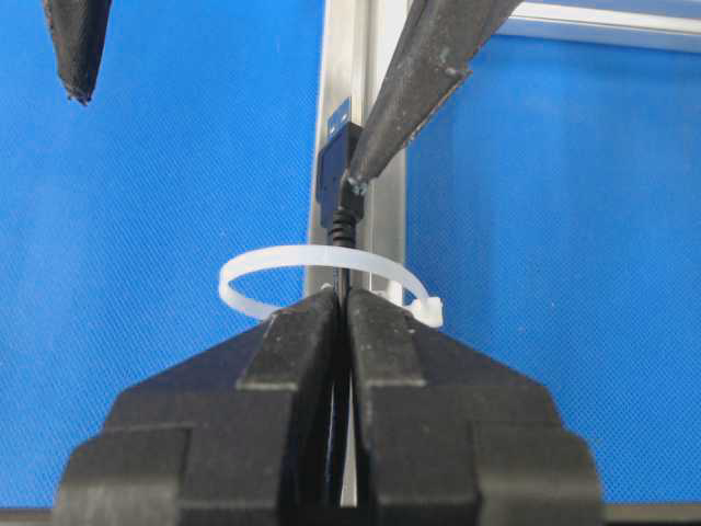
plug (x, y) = 336,174
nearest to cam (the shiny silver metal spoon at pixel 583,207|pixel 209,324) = Not in the image.
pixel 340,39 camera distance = 25.7 cm.
